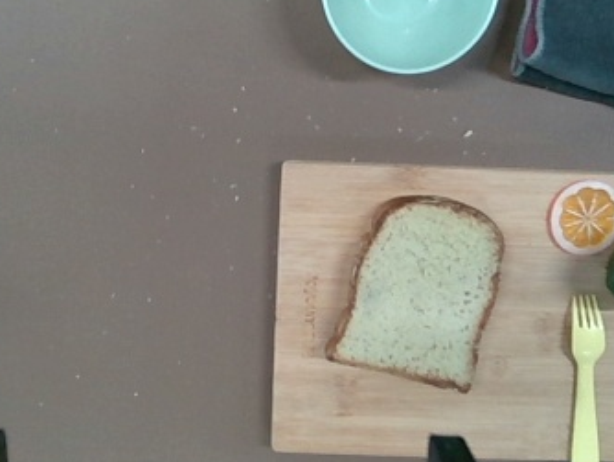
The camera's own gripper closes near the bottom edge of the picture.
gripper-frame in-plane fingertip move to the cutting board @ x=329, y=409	2.4 in right, then 6.3 in down
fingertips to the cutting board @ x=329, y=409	16.9 in
